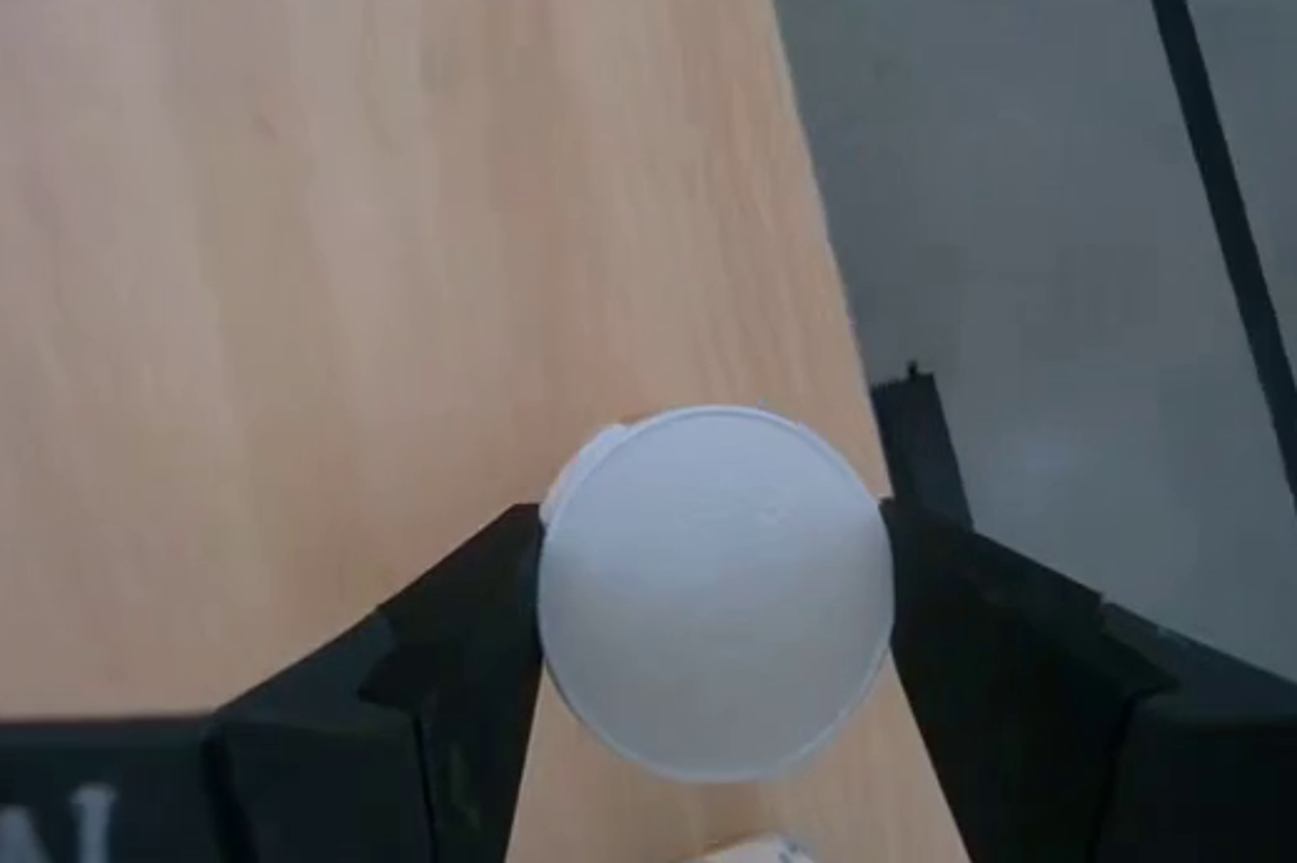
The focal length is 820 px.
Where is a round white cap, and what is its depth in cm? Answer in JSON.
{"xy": [719, 559], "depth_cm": 9.8}
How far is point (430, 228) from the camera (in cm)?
17.0
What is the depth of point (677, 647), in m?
0.10
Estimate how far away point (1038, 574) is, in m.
0.08
